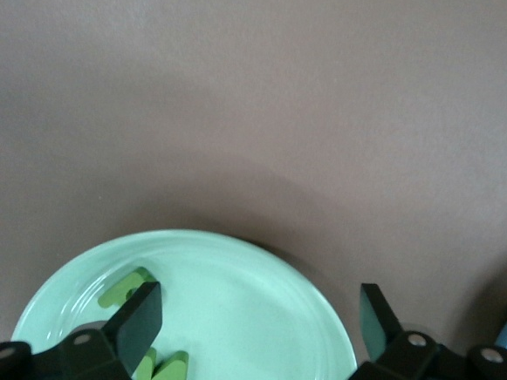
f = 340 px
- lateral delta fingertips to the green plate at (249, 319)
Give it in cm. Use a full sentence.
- To line the gripper up with the green plate at (249, 319), it needs to move 1.0 cm to the left.
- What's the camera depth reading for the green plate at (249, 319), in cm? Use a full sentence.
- Along the camera's viewing axis, the green plate at (249, 319) is 20.6 cm out.
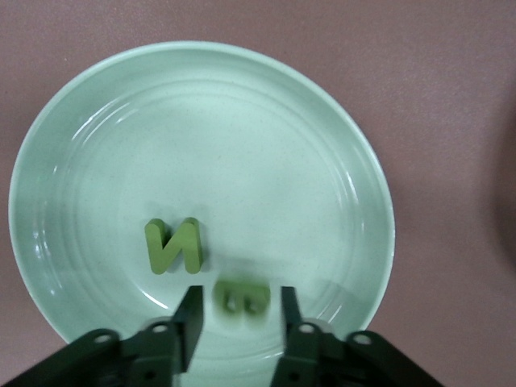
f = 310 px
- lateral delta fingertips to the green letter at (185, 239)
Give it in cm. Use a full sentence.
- To line the gripper up with the green letter at (185, 239), it needs to move 3.1 cm to the left.
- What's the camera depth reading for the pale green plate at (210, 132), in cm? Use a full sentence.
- Along the camera's viewing axis, the pale green plate at (210, 132) is 16.5 cm out.
